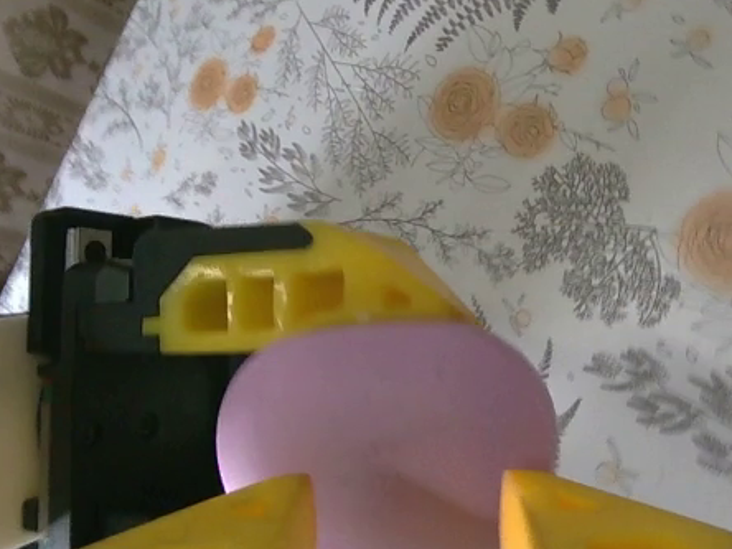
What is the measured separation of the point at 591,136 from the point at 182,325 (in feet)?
0.714

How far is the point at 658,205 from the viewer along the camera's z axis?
26.1 cm

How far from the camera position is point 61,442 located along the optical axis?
0.471ft

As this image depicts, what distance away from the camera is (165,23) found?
0.512 metres

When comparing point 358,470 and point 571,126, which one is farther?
point 571,126

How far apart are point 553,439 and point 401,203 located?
0.807ft

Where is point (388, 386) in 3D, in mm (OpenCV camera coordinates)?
(4, 19, 108)

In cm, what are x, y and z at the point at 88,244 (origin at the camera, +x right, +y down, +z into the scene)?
(-6.6, -0.7, 15.6)

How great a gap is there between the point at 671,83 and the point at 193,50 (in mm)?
348

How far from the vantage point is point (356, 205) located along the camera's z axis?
36.0cm

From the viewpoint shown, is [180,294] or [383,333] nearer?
[383,333]

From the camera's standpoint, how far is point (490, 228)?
1.007 ft

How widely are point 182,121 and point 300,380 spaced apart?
403 millimetres

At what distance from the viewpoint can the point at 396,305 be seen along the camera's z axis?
0.124 meters

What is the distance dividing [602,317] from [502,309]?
0.154ft

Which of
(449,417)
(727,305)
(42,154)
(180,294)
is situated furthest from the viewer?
(42,154)

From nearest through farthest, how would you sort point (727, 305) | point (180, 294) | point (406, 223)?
point (180, 294) → point (727, 305) → point (406, 223)

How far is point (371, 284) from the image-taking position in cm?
12.5

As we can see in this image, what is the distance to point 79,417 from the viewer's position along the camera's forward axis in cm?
14.4

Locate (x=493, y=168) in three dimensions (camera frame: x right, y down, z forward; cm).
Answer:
(6.3, -5.2, 31.2)

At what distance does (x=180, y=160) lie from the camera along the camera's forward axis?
466mm

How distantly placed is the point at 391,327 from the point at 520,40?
24.9 centimetres

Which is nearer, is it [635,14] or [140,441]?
[140,441]
